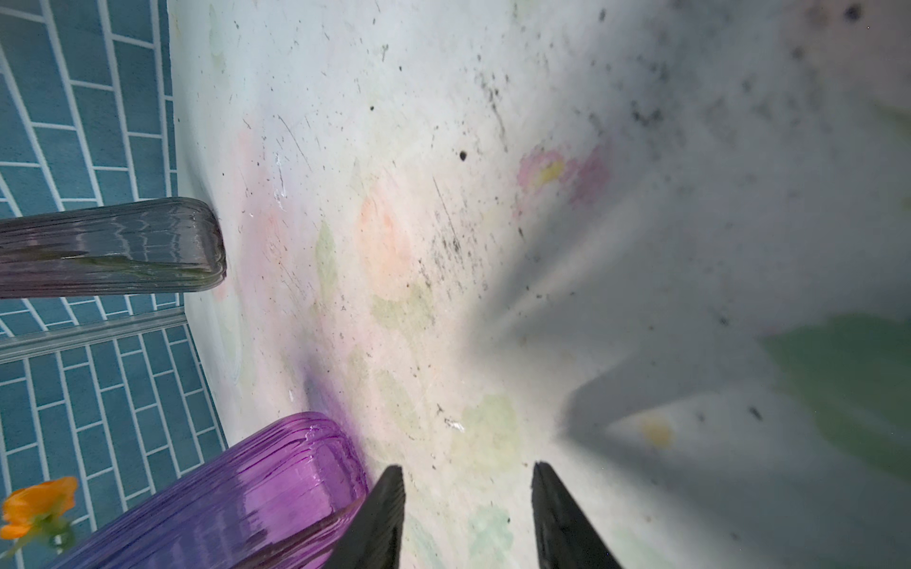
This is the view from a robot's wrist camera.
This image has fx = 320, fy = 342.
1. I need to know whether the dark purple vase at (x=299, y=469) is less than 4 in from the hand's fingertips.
Nope.
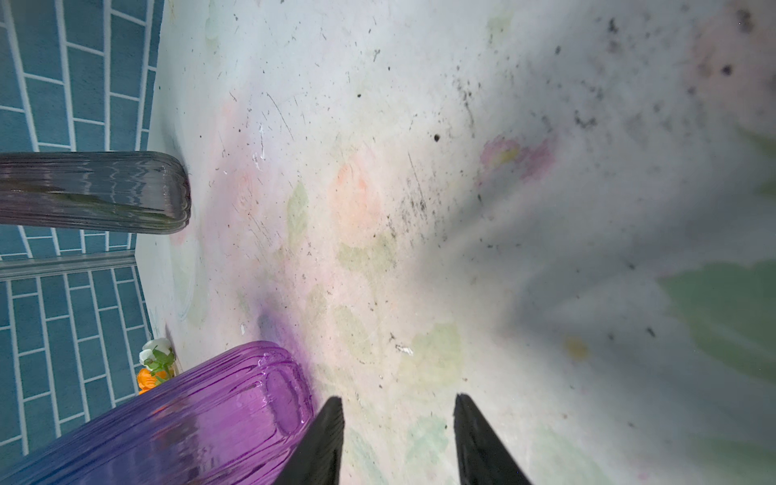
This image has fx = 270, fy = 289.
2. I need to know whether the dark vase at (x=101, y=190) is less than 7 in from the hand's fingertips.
Nope.
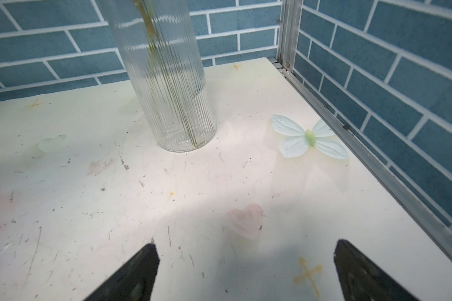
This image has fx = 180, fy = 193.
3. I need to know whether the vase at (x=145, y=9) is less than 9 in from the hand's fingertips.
Yep.
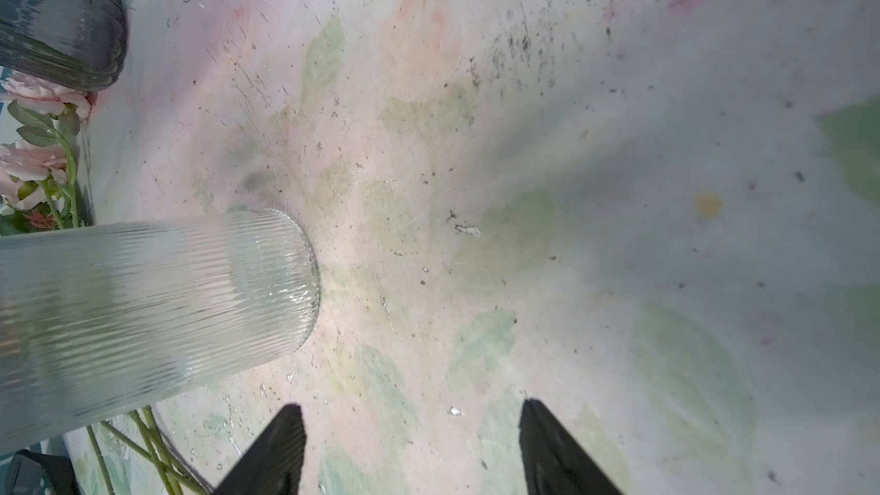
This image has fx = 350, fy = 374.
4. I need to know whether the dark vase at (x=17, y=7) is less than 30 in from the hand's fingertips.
Yep.
